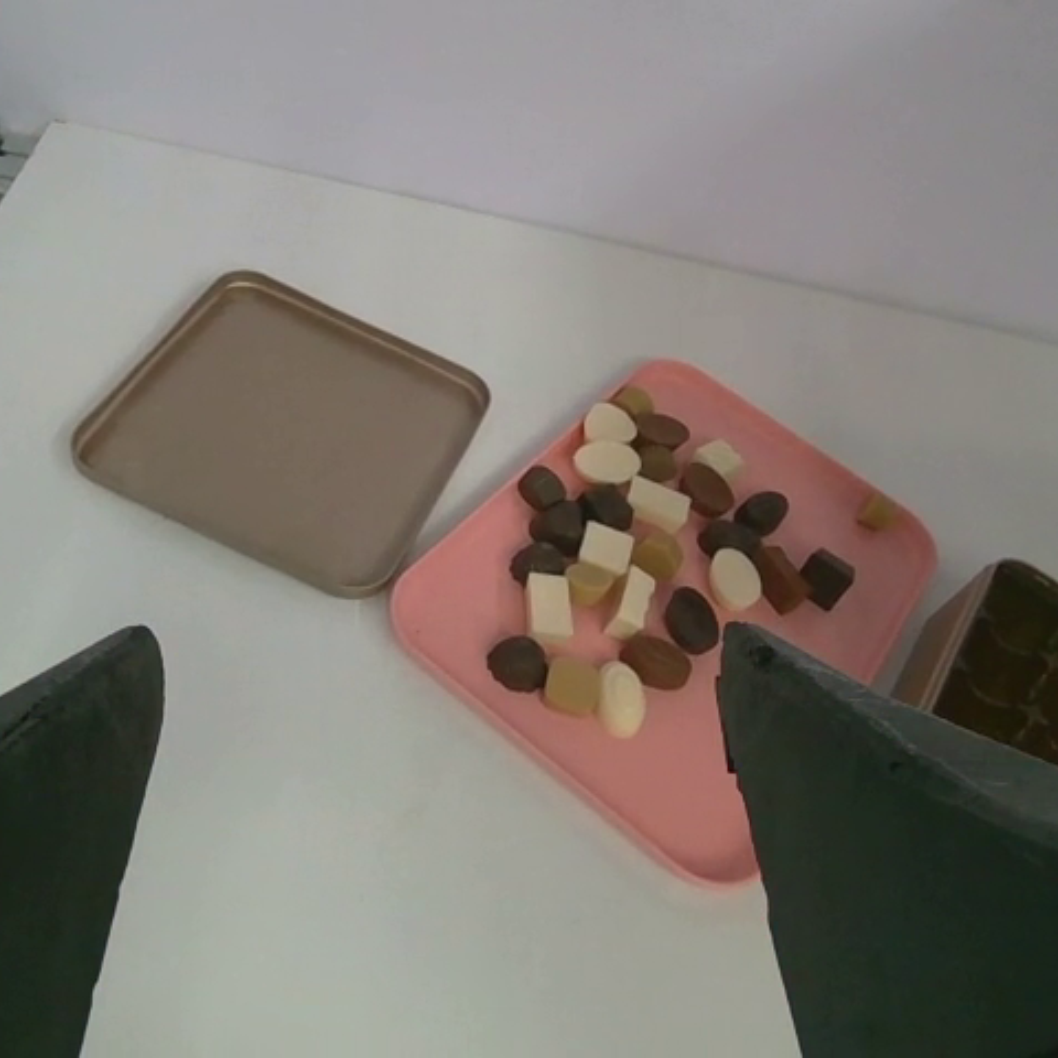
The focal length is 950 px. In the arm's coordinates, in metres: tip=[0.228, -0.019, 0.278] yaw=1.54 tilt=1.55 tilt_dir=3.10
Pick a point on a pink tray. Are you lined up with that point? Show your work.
Pink tray: pixel (653, 781)
Where the gripper would land if lowered vertically: (298, 1021)
Error right in the picture ≈ 0.159 m
Error up in the picture ≈ 0.109 m
Picture right, in the arm's axes = (cos(yaw), sin(yaw)) = (cos(1.54), sin(1.54)) = (0.031, 1.000)
Picture up, in the arm's axes = (-sin(yaw), cos(yaw)) = (-1.000, 0.031)
Move = error right * picture right + error up * picture up = 0.159 * (0.031, 1.000) + 0.109 * (-1.000, 0.031) = (-0.104, 0.162) m
Goal = tip + move = (0.228, -0.019) + (-0.104, 0.162) = (0.124, 0.143) m
Distance to move = sqrt((-0.104)^2 + 0.162^2) = 0.193 m
Lined up (within 0.02 m)? 0.193 >= 0.02, so no
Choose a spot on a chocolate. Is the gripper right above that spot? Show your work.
Chocolate: pixel (693, 627)
Where the gripper would land if lowered vertically: (298, 1021)
Error right in the picture ≈ 0.185 m
Error up in the picture ≈ 0.189 m
Picture right, in the arm's axes = (cos(yaw), sin(yaw)) = (cos(1.54), sin(1.54)) = (0.031, 1.000)
Picture up, in the arm's axes = (-sin(yaw), cos(yaw)) = (-1.000, 0.031)
Move = error right * picture right + error up * picture up = 0.185 * (0.031, 1.000) + 0.189 * (-1.000, 0.031) = (-0.183, 0.191) m
Goal = tip + move = (0.228, -0.019) + (-0.183, 0.191) = (0.045, 0.172) m
Distance to move = sqrt((-0.183)^2 + 0.191^2) = 0.265 m
Lined up (within 0.02 m)? 0.265 >= 0.02, so no
